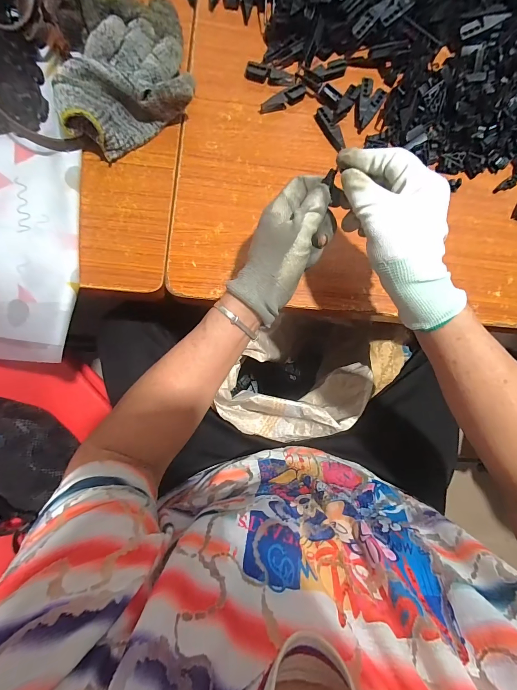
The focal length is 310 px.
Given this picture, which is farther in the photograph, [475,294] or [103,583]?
[475,294]

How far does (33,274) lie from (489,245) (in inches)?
21.77

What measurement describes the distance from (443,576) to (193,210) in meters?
0.426

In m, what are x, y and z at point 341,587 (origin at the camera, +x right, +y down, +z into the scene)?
(0.057, 0.167, 0.204)

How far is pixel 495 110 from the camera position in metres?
0.404

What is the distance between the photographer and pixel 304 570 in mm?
209

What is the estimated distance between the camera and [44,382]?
52.6cm

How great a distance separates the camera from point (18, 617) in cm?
14.9

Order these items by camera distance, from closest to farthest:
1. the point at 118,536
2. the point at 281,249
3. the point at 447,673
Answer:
the point at 447,673 < the point at 118,536 < the point at 281,249

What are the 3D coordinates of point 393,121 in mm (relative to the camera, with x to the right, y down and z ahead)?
(178, -291, 416)

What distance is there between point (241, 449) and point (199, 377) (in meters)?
0.202

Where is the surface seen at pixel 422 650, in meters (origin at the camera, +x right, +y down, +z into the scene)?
(0.093, 0.174, 0.166)

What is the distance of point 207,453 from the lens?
443mm

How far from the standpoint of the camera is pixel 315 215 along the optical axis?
0.957 feet

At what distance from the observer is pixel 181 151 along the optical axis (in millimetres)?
399

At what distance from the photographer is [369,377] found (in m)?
0.486

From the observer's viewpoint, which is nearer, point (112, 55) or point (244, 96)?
point (112, 55)

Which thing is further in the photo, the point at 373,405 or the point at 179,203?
the point at 373,405

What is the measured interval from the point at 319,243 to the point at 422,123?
0.269 meters

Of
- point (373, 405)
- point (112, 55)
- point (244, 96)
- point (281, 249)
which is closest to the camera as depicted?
point (281, 249)

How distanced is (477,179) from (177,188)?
0.397 m

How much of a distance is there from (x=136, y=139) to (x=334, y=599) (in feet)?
1.630

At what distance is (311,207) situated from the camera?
0.286 m
